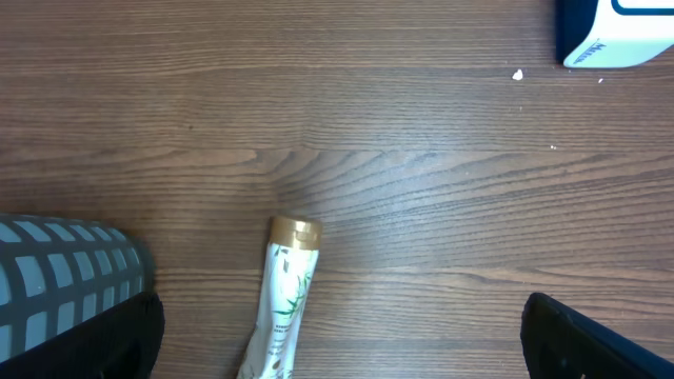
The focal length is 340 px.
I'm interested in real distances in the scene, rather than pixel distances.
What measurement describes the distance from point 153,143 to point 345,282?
24.4 centimetres

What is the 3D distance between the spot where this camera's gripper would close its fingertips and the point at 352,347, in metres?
0.278

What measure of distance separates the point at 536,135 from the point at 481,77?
8.4 centimetres

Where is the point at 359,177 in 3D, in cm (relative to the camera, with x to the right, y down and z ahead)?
(2.1, -1.4, 35.3)

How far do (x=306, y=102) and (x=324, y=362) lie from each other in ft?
0.872

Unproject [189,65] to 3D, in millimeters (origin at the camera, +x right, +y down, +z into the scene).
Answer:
(-158, -131, 357)

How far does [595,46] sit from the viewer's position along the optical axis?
321 millimetres

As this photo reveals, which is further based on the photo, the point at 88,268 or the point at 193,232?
the point at 193,232

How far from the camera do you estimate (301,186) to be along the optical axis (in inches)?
13.85

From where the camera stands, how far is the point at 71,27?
35.7cm

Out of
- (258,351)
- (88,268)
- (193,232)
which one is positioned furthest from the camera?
(193,232)

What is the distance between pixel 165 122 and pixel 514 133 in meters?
0.365

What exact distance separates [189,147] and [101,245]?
13.1 cm

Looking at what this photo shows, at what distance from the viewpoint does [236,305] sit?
13.50 inches

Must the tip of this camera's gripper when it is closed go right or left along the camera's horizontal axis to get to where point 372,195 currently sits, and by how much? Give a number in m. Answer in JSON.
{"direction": "right", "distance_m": 0.035}

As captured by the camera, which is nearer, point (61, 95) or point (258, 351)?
point (258, 351)

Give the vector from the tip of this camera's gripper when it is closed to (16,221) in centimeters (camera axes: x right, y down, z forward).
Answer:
(-19.2, -1.5, 10.7)

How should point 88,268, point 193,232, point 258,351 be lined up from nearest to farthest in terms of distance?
1. point 88,268
2. point 258,351
3. point 193,232

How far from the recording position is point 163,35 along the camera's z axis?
359mm

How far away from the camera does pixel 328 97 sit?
358 millimetres

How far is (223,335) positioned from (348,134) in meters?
0.239

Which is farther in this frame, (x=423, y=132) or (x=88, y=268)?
(x=423, y=132)

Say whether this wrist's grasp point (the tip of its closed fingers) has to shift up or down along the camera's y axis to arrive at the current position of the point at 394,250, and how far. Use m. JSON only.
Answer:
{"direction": "down", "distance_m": 0.027}

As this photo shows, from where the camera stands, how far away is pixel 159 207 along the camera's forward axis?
0.347 metres

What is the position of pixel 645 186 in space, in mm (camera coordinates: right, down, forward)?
(324, -4, 358)

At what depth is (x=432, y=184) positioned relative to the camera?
35.4 cm

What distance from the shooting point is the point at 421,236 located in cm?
35.1
